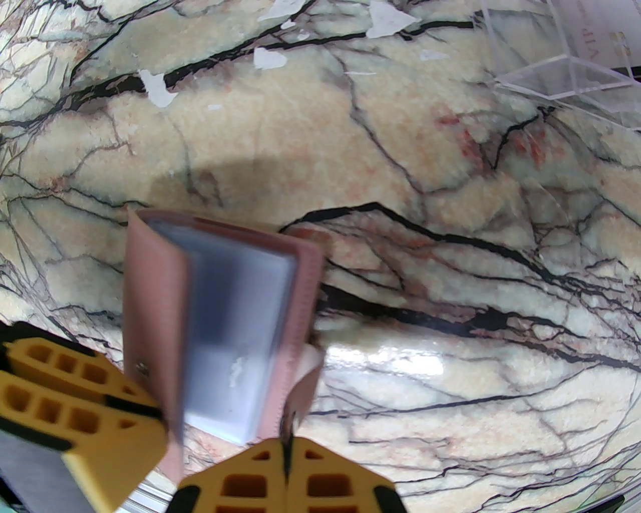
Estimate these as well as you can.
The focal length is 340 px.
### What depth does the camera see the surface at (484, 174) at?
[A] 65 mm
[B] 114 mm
[B] 114 mm

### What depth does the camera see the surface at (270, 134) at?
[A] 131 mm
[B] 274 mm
[A] 131 mm

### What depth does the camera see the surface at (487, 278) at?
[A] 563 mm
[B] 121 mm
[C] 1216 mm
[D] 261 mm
[B] 121 mm

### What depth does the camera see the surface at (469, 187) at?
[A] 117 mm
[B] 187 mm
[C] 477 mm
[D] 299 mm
[A] 117 mm

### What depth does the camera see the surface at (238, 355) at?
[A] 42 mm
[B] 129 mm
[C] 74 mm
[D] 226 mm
[B] 129 mm

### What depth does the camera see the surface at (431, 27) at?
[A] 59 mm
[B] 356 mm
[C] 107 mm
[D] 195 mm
[C] 107 mm

